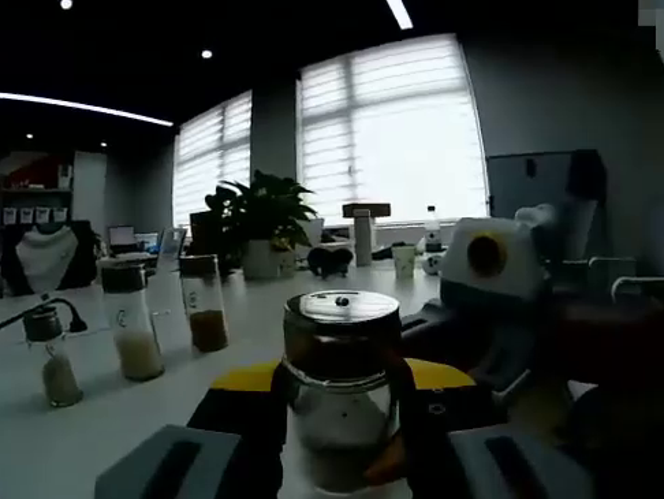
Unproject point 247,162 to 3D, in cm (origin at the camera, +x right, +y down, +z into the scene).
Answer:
(-97.4, -99.4, 309.8)

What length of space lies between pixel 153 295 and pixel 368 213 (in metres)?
0.825

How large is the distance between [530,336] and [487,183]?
2.163 metres

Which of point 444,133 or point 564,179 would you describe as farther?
point 444,133

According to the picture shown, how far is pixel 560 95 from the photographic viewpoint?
1.474m

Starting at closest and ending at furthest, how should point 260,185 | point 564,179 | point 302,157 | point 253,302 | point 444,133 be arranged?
point 253,302
point 260,185
point 564,179
point 444,133
point 302,157

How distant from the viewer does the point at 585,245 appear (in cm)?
111.4

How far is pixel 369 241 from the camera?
1.131 m

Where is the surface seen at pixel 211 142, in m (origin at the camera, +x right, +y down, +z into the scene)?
(-1.632, -1.399, 3.410)

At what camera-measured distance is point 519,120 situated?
5.605 ft

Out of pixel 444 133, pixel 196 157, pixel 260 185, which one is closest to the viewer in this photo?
pixel 260 185

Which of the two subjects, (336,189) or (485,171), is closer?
(485,171)

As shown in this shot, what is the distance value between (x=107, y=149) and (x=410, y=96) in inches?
195.64

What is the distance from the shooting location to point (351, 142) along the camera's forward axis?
8.170 ft

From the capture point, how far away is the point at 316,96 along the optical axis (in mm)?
2633

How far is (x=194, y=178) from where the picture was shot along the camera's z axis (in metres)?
3.596

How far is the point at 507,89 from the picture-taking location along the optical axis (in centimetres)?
171.6

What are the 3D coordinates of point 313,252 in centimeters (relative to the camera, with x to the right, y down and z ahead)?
(-6.2, 0.9, 97.1)

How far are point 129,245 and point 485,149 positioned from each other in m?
3.622

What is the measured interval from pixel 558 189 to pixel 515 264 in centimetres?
199.0

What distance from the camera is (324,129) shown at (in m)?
2.613

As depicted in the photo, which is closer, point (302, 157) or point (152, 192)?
point (302, 157)

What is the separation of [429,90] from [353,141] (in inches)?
33.12
